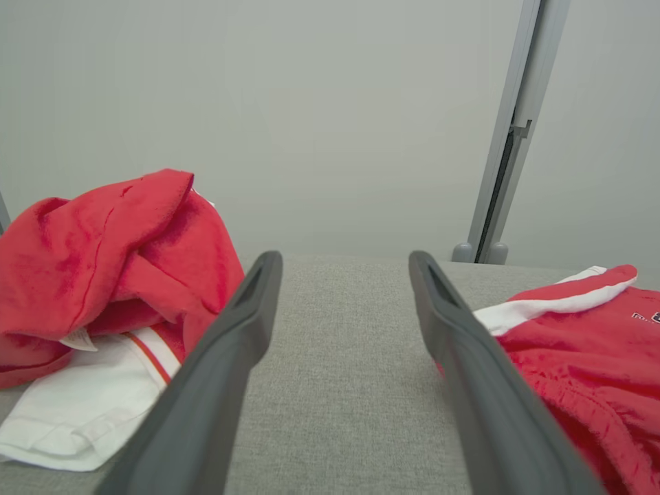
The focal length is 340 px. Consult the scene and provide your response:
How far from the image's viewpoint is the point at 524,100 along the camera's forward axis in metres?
0.601

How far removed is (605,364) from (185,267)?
289 mm

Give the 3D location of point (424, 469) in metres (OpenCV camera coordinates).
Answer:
(0.052, 0.123, 0.174)

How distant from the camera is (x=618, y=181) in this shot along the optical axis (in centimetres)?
63.2

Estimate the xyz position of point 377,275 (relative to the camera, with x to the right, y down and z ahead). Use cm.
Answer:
(5.3, 3.1, 36.2)

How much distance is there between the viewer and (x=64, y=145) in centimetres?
68.3

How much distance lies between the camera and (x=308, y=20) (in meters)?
0.567

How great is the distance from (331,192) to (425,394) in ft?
1.699

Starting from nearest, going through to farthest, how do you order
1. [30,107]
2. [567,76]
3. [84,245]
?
[84,245]
[567,76]
[30,107]

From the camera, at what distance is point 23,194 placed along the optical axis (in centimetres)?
73.3

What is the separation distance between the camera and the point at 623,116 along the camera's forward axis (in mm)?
582

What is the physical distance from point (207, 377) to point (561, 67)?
2.452 ft

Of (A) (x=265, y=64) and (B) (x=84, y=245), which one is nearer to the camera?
(B) (x=84, y=245)

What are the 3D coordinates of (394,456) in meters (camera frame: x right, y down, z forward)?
(0.037, 0.119, 0.181)

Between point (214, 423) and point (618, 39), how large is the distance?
808mm

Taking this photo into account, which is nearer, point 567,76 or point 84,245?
point 84,245

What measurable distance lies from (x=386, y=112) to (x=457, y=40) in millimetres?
164

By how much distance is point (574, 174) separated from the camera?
2.095ft

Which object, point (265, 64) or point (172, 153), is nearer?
point (265, 64)

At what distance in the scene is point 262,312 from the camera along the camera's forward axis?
8.6cm

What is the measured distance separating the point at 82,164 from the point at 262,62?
418 millimetres

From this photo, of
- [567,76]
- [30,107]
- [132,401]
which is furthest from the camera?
[30,107]

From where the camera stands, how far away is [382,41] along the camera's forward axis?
56.9 cm
